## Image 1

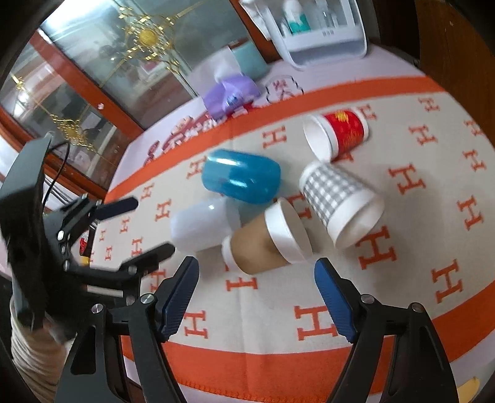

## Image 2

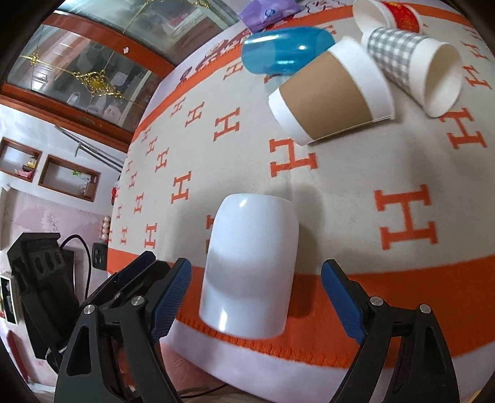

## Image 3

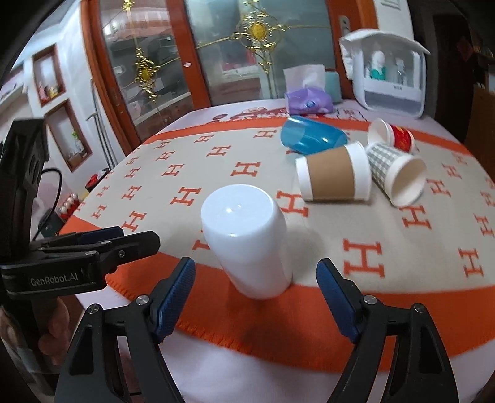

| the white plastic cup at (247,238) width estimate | 5.4 cm |
